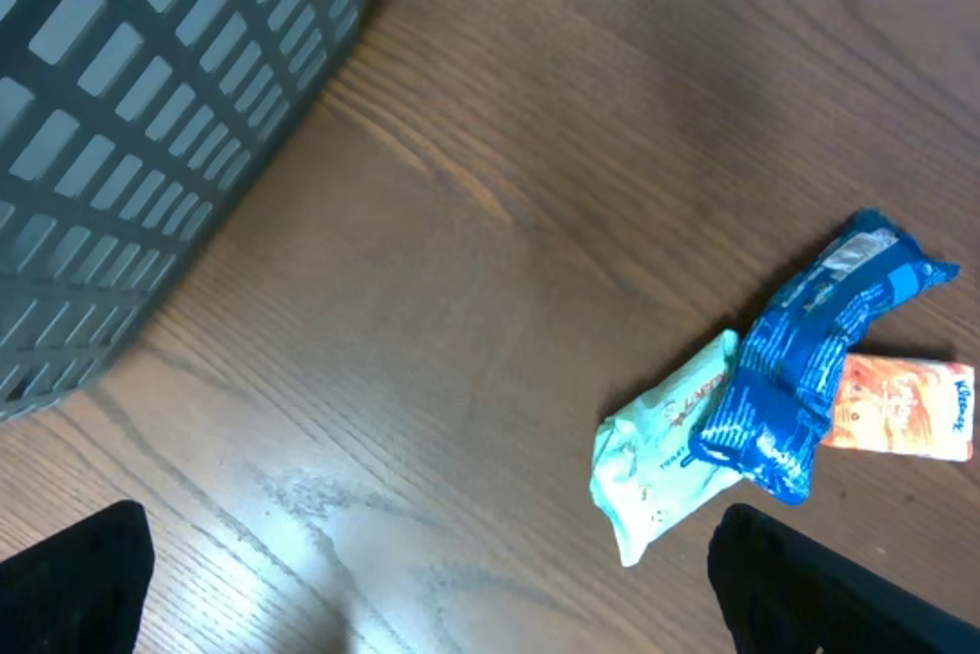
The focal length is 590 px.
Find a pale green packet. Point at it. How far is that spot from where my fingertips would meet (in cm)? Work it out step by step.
Where the fingertips would meet: at (420, 537), depth ≈ 9.5 cm
Pale green packet: at (650, 484), depth ≈ 32.5 cm
Forward = object depth - fingertip depth = 32.5 - 9.5 = 23.0 cm
Right of the fingertips ≈ 12.5 cm
Down from the fingertips ≈ 5.2 cm
Straight-line distance = √(forward² + right² + down²) = √(23.0² + 12.5² + 5.2²) = 26.7 cm
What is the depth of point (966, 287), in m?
0.354
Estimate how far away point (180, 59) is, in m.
0.219
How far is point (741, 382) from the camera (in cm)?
31.4
